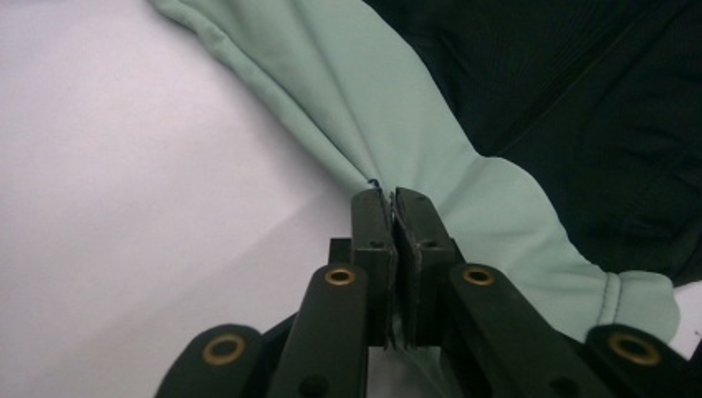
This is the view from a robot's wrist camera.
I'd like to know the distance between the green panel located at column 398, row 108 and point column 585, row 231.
8.1cm
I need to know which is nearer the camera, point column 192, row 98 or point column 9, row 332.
Point column 9, row 332
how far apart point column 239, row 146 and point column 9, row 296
8.3cm
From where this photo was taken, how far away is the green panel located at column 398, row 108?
14.1cm
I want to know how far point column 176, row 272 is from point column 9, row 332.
4.6cm
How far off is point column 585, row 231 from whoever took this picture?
12.6cm
